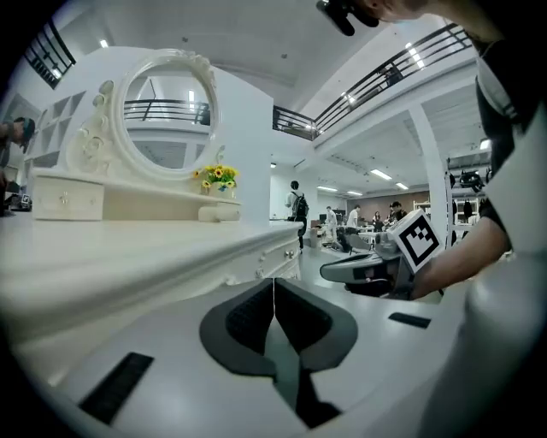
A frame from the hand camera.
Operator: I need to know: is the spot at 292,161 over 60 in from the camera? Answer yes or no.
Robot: yes
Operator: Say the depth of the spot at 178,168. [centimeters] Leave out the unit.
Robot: 46.1
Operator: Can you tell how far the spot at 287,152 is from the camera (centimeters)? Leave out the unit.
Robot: 308.9
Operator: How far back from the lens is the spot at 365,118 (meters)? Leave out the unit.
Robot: 1.670
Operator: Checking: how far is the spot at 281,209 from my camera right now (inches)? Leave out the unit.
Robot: 159.2
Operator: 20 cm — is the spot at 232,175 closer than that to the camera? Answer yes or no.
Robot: no
